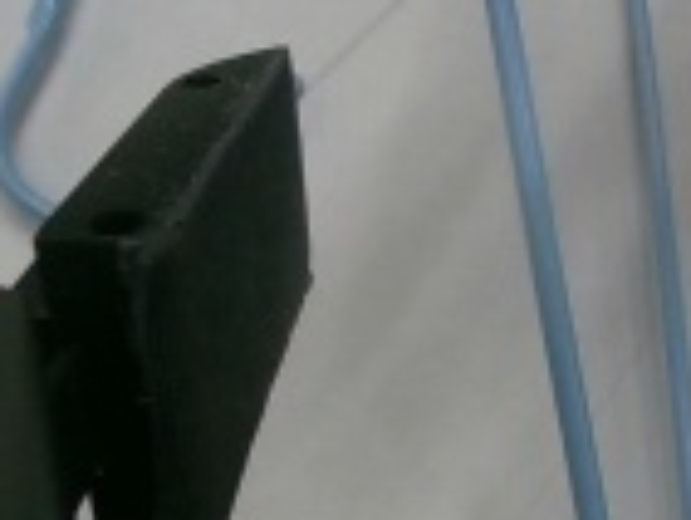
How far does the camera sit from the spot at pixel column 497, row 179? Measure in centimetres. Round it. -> 23 centimetres.
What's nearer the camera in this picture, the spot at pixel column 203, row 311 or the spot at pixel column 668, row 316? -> The nearer one is the spot at pixel column 203, row 311.
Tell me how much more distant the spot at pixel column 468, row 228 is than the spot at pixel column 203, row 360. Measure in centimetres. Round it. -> 13 centimetres farther.
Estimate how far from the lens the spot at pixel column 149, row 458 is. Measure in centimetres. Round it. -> About 8 centimetres.
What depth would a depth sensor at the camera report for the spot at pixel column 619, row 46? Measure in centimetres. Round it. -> The spot at pixel column 619, row 46 sits about 24 centimetres away.
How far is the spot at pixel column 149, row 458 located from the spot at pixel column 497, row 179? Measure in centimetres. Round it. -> Around 15 centimetres.
